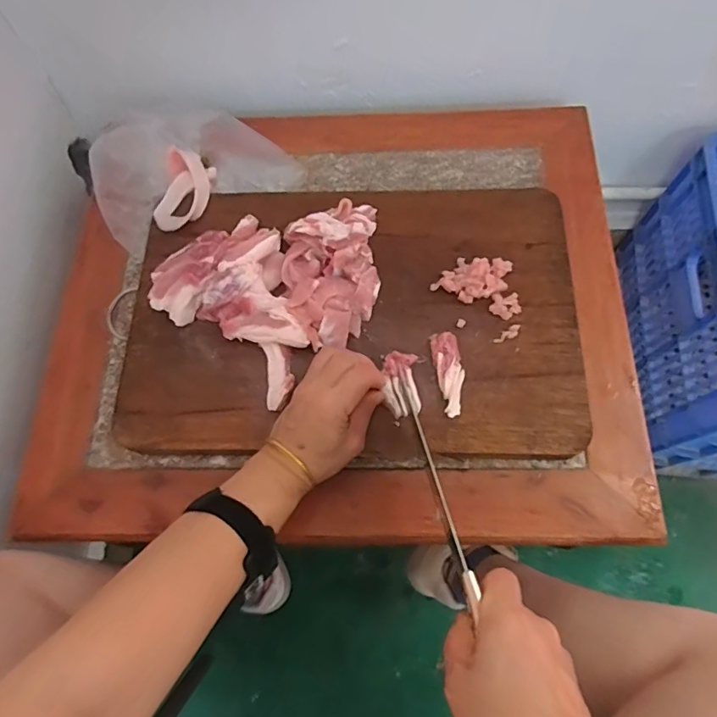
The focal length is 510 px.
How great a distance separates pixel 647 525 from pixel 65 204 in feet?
3.029

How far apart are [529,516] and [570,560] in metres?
0.497

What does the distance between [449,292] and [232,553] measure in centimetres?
32.4

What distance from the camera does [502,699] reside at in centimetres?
27.3

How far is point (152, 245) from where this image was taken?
0.606 m

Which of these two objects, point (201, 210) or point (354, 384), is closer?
point (354, 384)

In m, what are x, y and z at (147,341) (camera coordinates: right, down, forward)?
(-0.224, -0.018, 0.545)

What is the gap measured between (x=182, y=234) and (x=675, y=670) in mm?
628

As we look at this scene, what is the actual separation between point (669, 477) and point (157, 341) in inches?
35.64

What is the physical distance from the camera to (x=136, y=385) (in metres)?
0.534

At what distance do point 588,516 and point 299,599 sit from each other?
1.973ft

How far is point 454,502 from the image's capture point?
0.475m

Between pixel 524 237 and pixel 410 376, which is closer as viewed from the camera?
pixel 410 376

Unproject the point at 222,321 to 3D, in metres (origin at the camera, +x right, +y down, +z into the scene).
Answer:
(-0.141, -0.038, 0.532)

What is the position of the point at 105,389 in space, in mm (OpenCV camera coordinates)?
(-281, 34, 571)

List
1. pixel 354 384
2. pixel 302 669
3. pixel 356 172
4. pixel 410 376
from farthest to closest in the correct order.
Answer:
pixel 302 669 > pixel 356 172 > pixel 410 376 > pixel 354 384

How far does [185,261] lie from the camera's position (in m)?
0.544

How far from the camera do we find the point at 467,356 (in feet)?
1.674

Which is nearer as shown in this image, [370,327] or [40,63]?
[370,327]

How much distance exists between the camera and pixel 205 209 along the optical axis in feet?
1.995

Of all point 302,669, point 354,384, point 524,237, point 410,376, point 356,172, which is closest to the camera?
point 354,384

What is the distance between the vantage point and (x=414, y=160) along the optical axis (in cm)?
64.2

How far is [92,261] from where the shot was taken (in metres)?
0.651
